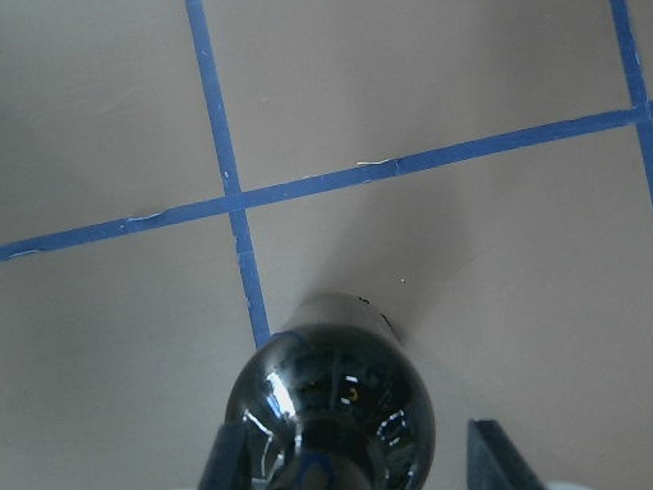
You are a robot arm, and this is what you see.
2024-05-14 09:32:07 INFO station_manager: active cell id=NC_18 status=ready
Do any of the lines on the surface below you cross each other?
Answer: Yes, they do
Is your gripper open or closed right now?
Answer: Your gripper is open, with its fingers apart.
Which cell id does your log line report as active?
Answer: The active cell id is NC_18.
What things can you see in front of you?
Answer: A glossy dark rounded object, blue lines on a grey surface, gripper fingers
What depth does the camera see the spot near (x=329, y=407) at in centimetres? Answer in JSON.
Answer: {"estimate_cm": 18}
